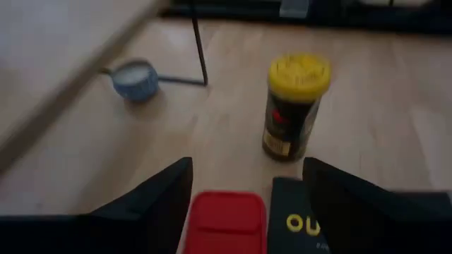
Is the breadth of the yellow-topped jar at (295, 104) smaller than 0.79 inches? True or false?
Answer: false
What's the range from the camera to the yellow-topped jar at (295, 104)? Round it.
Answer: 7 inches
The yellow-topped jar at (295, 104) from the pale little jar at (135, 78), distance? Round it.
Answer: 9 inches
What depth would a depth sensor at the camera report for the pale little jar at (135, 78)? Round it.
Answer: 12 inches
